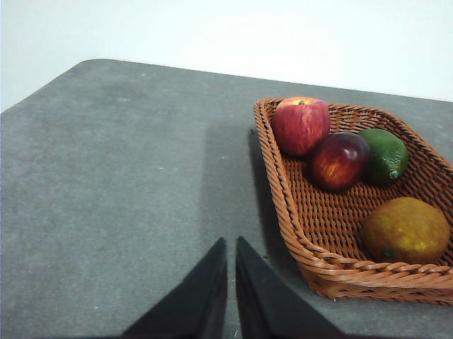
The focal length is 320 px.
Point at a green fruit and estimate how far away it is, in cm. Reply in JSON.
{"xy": [386, 155], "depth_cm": 35.0}
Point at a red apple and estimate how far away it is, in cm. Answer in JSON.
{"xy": [301, 125], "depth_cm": 37.0}
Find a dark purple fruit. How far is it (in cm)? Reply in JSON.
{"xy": [338, 159], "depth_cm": 32.8}
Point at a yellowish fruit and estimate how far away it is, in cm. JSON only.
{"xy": [404, 230], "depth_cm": 25.0}
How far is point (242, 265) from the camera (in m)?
0.099
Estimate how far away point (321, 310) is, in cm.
24.2
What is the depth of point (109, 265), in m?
0.252
